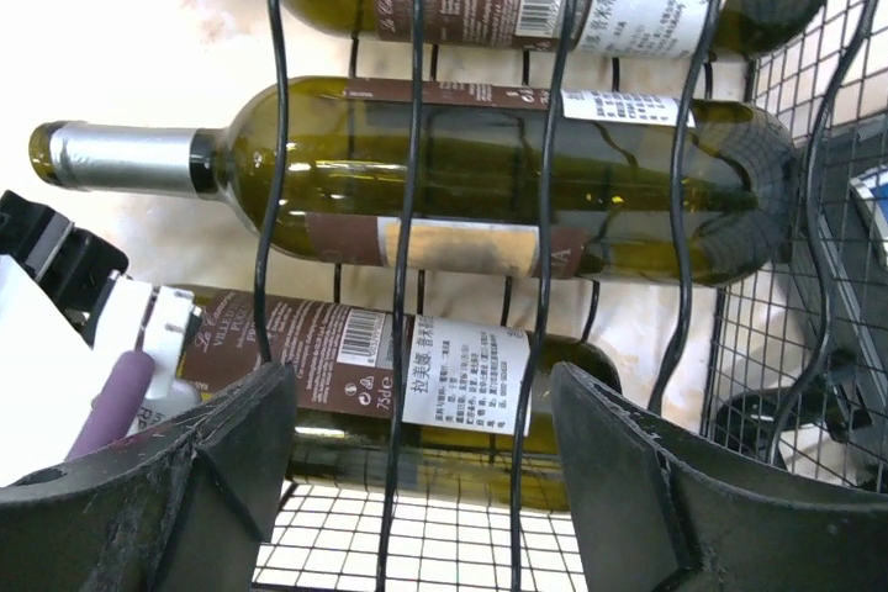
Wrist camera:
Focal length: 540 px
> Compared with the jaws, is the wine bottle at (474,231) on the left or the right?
right
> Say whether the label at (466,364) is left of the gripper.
no
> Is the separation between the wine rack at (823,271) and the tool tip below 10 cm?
no
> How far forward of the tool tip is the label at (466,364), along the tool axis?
about 0.028 m
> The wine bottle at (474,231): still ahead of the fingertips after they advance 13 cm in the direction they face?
no
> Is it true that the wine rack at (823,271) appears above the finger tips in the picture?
yes
